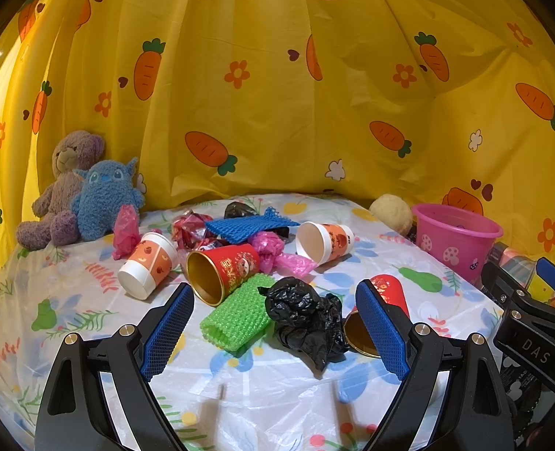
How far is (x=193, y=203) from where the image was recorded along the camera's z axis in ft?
1.899

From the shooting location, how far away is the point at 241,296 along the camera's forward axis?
242 mm

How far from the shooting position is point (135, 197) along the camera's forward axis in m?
0.473

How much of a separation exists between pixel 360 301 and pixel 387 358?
3.9 centimetres

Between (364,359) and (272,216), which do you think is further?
(272,216)

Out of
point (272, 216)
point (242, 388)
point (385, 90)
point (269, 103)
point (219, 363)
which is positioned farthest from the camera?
point (385, 90)

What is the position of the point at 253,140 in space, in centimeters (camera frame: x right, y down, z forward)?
(-6.3, -22.2, 55.7)

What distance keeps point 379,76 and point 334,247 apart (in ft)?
1.908

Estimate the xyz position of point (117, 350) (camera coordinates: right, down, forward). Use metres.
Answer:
(-0.057, 0.044, 0.055)

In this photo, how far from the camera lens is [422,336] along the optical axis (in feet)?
0.206

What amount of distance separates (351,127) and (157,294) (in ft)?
2.110

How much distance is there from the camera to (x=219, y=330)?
198 mm

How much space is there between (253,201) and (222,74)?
371 millimetres

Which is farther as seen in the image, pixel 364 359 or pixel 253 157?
pixel 253 157

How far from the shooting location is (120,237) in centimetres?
32.4

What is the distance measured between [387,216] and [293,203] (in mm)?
267

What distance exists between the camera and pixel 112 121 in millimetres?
434

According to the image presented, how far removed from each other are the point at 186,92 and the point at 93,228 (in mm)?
411

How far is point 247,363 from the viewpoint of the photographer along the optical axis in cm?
18.9

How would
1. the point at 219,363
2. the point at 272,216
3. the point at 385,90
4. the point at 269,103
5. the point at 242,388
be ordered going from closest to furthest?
the point at 242,388, the point at 219,363, the point at 272,216, the point at 269,103, the point at 385,90

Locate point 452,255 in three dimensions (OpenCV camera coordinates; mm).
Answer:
(339, 57, 333)

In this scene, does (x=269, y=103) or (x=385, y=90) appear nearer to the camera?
(x=269, y=103)

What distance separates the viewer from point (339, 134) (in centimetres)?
55.9
